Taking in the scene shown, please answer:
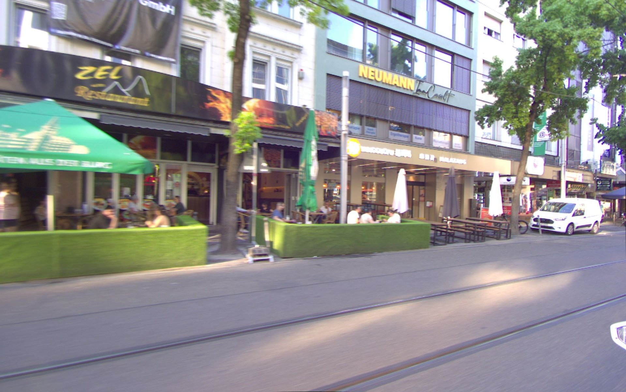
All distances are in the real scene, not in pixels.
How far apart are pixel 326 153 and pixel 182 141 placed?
18.6 feet

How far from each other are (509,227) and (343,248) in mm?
10931

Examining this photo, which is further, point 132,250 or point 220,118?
point 220,118

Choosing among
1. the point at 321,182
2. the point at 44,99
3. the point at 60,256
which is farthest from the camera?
the point at 321,182

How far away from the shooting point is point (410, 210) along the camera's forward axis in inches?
755

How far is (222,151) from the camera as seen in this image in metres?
12.0

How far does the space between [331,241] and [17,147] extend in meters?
6.84

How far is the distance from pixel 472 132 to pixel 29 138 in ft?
71.5

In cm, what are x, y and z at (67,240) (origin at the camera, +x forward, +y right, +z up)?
(592, -458, -75)

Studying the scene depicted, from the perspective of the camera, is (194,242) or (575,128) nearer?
(194,242)

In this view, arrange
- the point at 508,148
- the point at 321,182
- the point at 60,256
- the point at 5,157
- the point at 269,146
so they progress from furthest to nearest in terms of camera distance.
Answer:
the point at 508,148 → the point at 321,182 → the point at 269,146 → the point at 60,256 → the point at 5,157

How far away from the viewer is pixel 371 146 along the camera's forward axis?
13245 mm

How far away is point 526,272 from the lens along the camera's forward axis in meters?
6.89

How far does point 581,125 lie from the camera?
2844cm

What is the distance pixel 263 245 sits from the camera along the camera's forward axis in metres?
9.18

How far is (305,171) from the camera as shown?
403 inches

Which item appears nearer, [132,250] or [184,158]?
[132,250]

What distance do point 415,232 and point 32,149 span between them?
9.83 meters

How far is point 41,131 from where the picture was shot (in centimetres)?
608

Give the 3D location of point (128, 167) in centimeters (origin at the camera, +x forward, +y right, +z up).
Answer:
(617, -359, 57)

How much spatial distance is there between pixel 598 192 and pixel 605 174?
291 centimetres

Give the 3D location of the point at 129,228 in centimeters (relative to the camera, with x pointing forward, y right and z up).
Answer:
(658, -380, -58)

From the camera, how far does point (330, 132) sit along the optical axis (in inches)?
495
